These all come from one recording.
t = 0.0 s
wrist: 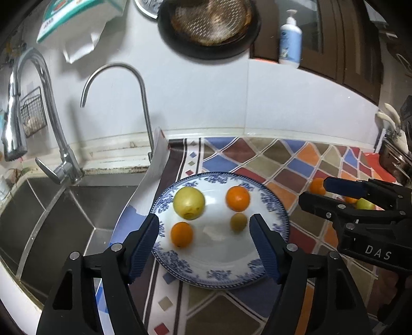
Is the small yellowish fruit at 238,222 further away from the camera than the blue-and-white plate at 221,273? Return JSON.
{"result": true}
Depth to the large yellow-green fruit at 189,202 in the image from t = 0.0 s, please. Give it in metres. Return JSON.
{"result_m": 0.217}
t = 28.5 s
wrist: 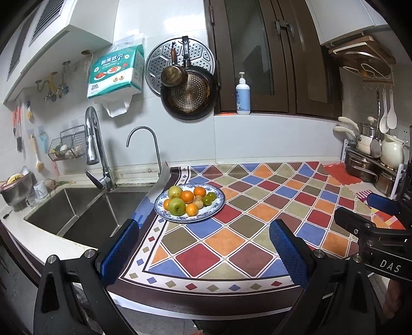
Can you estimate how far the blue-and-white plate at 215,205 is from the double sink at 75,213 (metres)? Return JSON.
{"result_m": 0.566}
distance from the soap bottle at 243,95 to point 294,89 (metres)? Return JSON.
{"result_m": 0.291}
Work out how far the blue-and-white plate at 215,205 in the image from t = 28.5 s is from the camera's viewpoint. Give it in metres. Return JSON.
{"result_m": 0.445}
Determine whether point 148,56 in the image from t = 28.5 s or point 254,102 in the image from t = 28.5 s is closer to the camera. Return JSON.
{"result": "point 148,56 in the image from t = 28.5 s"}
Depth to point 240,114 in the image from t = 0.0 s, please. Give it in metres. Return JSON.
{"result_m": 0.375}
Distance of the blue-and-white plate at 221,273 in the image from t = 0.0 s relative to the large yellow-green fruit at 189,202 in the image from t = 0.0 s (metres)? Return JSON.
{"result_m": 0.104}
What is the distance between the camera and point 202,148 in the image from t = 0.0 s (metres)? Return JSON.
{"result_m": 0.399}
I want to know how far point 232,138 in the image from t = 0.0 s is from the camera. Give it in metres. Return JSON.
{"result_m": 0.384}
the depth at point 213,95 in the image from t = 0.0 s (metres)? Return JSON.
{"result_m": 0.345}
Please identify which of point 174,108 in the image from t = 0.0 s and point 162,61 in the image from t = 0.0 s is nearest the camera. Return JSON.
{"result": "point 162,61 in the image from t = 0.0 s"}
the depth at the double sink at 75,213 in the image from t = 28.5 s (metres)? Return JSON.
{"result_m": 0.473}
